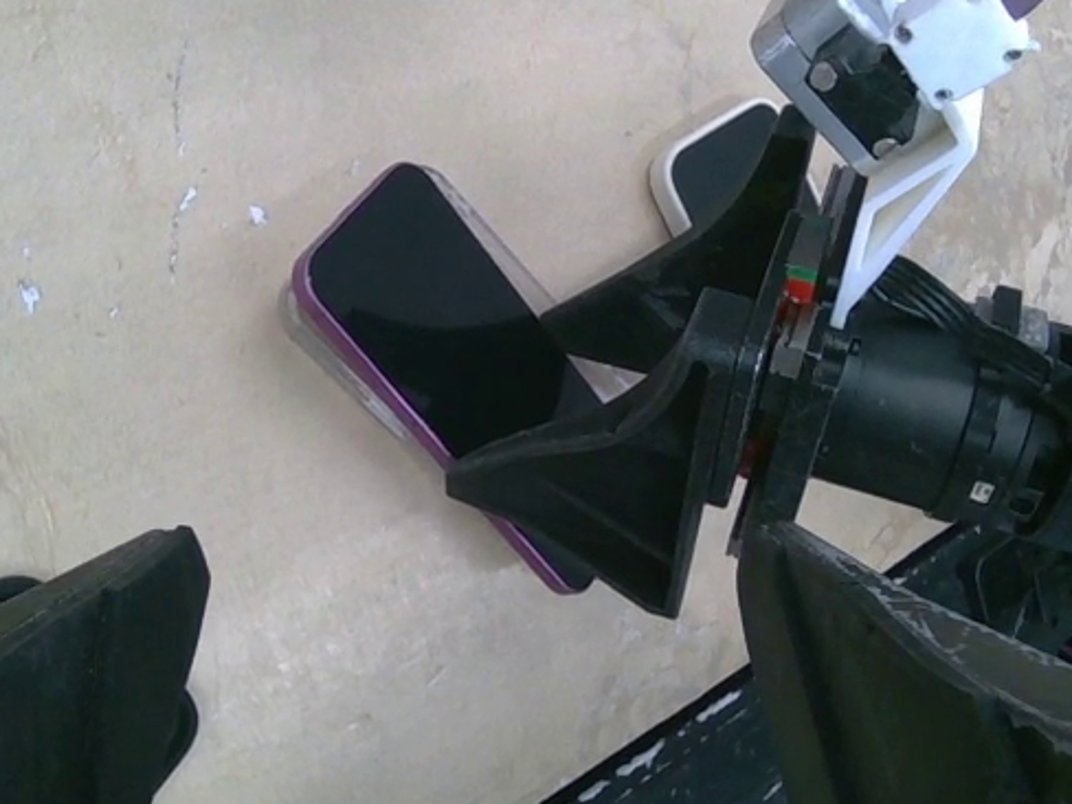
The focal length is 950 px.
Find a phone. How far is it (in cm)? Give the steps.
Position in the image: (416, 299)
Edge pixels: (370, 408), (516, 262)
Size in pixels = sqrt((516 - 370)^2 + (408 - 262)^2) = 206 px
Real size ≈ 7.1 cm
Depth = focal length * real size / size in pixels = 950 * 7.1 / 206 = 32.7 cm
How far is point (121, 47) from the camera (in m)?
0.280
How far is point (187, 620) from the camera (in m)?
0.141
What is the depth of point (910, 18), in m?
0.181
